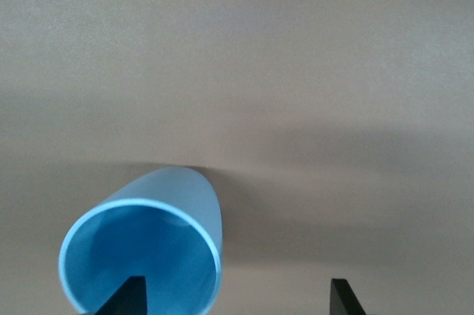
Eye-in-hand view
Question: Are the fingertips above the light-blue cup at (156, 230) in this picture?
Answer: no

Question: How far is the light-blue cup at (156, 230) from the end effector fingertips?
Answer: 0.108 meters

